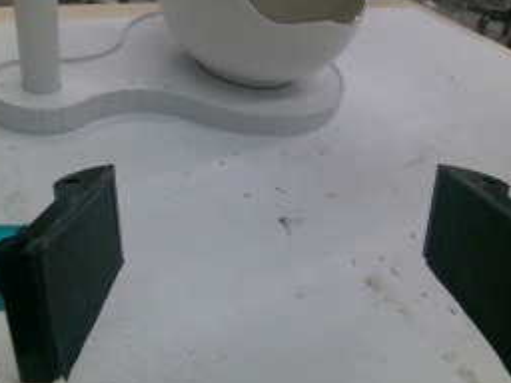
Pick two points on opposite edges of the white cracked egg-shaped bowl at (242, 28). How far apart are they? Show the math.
Actual size ≈ 12.6 cm
Opposite edges: (164, 17), (360, 17)
Apparent size = 360 - 164 = 196 px
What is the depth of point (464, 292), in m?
0.091
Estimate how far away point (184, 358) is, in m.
0.156
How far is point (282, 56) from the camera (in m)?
0.256
